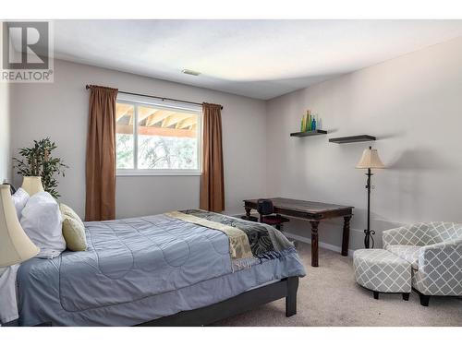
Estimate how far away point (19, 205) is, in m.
1.802
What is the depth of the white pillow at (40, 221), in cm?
161.3
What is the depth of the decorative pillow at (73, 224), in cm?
178.3
